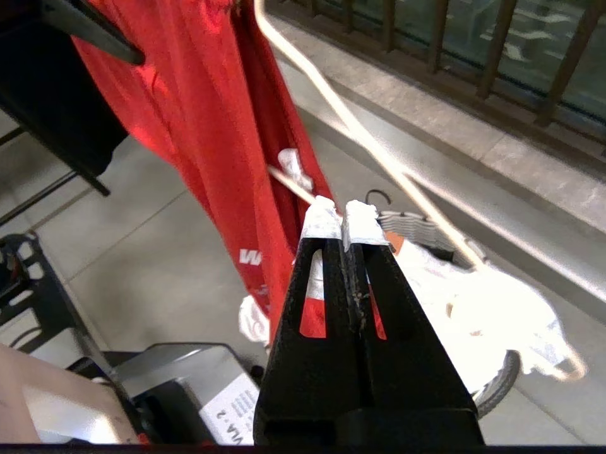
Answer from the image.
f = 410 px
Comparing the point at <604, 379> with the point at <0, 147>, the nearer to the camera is the point at <604, 379>.
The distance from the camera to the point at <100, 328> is 107.9 cm.
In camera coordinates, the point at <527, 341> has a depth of 51.9 cm.
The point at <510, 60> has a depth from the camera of 76.6 cm.
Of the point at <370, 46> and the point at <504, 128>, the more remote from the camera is the point at <370, 46>.
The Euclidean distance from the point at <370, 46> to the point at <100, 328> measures 99.7 cm.
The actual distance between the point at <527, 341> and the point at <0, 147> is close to 181.7 cm.
